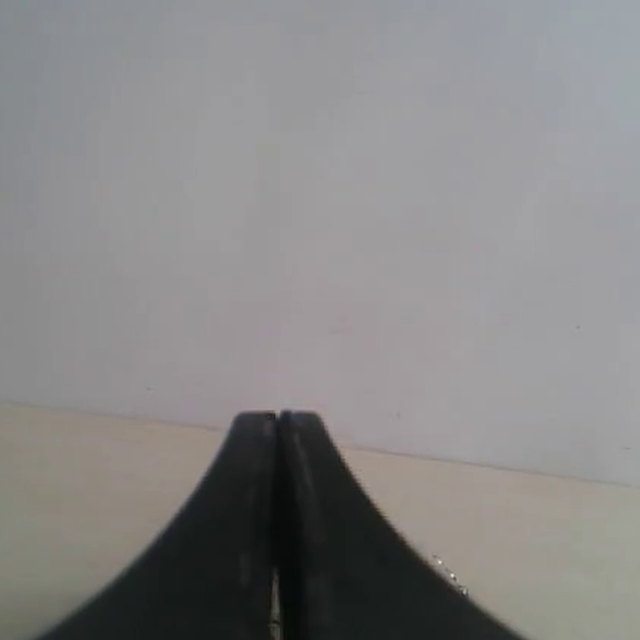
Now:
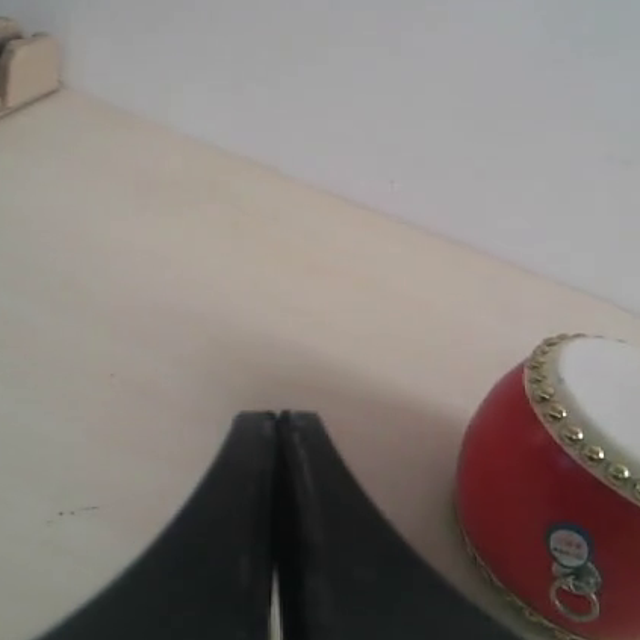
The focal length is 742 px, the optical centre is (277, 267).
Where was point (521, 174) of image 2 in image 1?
[256, 356]
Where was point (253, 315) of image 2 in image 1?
[19, 575]
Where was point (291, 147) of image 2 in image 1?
[44, 378]
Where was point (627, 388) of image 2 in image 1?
hidden
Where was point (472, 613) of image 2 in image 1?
on the gripper
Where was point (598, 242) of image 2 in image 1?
[336, 397]
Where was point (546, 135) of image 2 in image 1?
[266, 320]
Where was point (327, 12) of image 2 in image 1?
[48, 258]
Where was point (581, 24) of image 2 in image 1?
[264, 231]
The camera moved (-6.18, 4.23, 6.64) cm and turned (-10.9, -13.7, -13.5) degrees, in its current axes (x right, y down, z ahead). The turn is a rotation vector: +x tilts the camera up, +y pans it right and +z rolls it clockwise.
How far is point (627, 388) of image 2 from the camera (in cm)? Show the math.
Same point in image 1: hidden, so can't triangulate
Depth by eye ≈ 35.3 cm
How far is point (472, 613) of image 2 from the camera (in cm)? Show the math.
Same point in image 1: it moves with the camera, so can't triangulate
Depth by eye ≈ 6.7 cm
